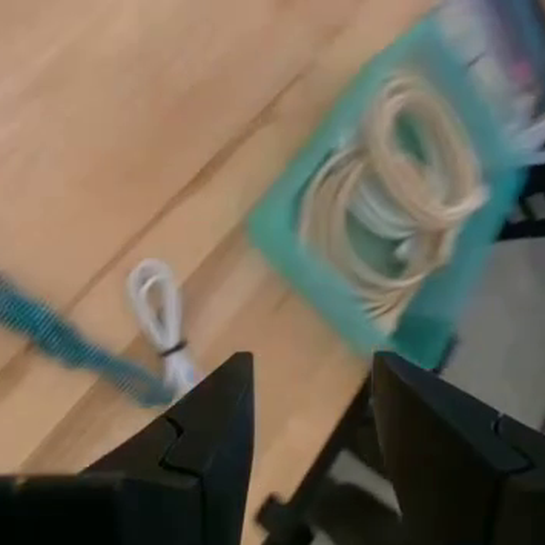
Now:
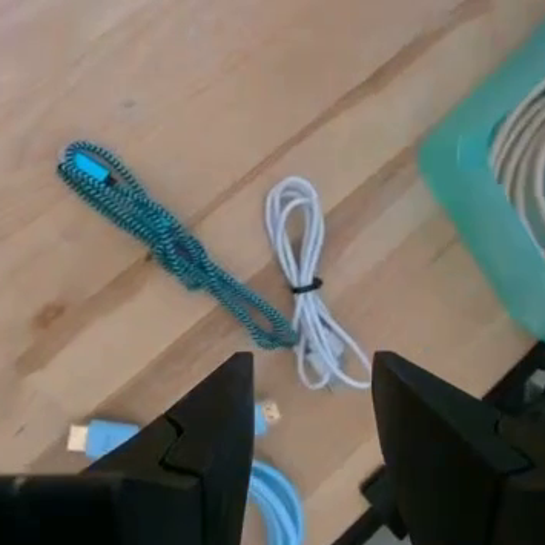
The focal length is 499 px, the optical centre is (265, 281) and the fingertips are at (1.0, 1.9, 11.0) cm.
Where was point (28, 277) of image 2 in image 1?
out of view
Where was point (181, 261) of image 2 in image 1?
[59, 345]
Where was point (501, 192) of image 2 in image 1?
[315, 250]
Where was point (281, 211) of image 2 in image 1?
[141, 289]
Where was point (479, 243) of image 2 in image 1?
[309, 291]
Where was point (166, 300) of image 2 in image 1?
[50, 381]
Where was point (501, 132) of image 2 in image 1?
[304, 205]
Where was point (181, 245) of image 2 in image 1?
[56, 332]
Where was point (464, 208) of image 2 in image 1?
[289, 265]
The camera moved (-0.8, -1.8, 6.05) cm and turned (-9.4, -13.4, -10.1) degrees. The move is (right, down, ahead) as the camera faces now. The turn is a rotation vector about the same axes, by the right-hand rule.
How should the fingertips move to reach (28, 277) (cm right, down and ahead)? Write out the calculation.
In image 1: out of view, so can't triangulate
Estimated depth ≈ 24.2 cm
Right of the camera = (x - centre x) · depth / focal length = (28 - 265) · 24.2 / 499 = -11.5 cm
Down from the camera = (y - centre y) · depth / focal length = (277 - 281) · 24.2 / 499 = -0.2 cm
From the fingertips = (right, down, depth) - fingertips = (-11.5, -0.2, 24.2) - (1.0, 1.9, 11.0) = (-12.5, -2.1, 13.2) cm
Is that point where the fingertips would close? no
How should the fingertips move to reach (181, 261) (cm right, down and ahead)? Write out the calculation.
In image 1: (59, 345)
Lens distortion: small
Corrected for the turn = (59, 345) rotated by (9.4, 13.4, 10.1) degrees = (185, 237)
Parallax in y = 237 - 261 = -24 px
Pixels from centre = 237 - 281 = -44 px
Depth = (focal length · move down - pixels from centre · move ahead) / parallax = (499 · (-1.8) - (-44) · 6.05) / (-24) = (-898.2 - (-266.2)) / (-24) = -632 / (-24) = 26.3 cm
Right of the camera = (x - centre x) · depth / focal length = (181 - 265) · 26.3 / 499 = -4.4 cm
Down from the camera = (y - centre y) · depth / focal length = (261 - 281) · 26.3 / 499 = -1.1 cm
From the fingertips = (right, down, depth) - fingertips = (-4.4, -1.1, 26.3) - (1.0, 1.9, 11.0) = (-5.4, -3.0, 15.3) cm
Is that point where the fingertips would close? no
